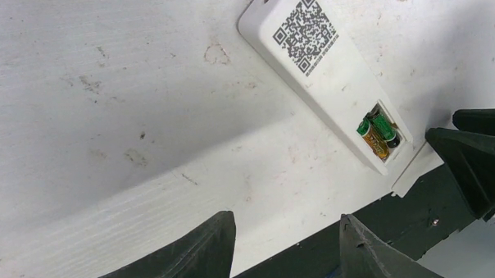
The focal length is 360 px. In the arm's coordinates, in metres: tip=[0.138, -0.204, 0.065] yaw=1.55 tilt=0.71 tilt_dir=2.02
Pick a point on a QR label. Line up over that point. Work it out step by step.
QR label: pixel (306, 34)
Spot straight below the gripper: (222, 160)
Gap right in the picture ≈ 0.038 m
Gap up in the picture ≈ 0.063 m
Picture right, in the arm's axes = (cos(yaw), sin(yaw)) = (cos(1.55), sin(1.55)) = (0.021, 1.000)
Picture up, in the arm's axes = (-sin(yaw), cos(yaw)) = (-1.000, 0.021)
Move = gap right × picture right + gap up × picture up = 0.038 × (0.021, 1.000) + 0.063 × (-1.000, 0.021) = (-0.062, 0.039) m
Goal = tip + move = (0.138, -0.204) + (-0.062, 0.039) = (0.076, -0.165) m
Length of the move = √((-0.062)² + 0.039²) = 0.073 m
Lined up before the move (within 0.02 m)? 0.073 ≥ 0.02, so no
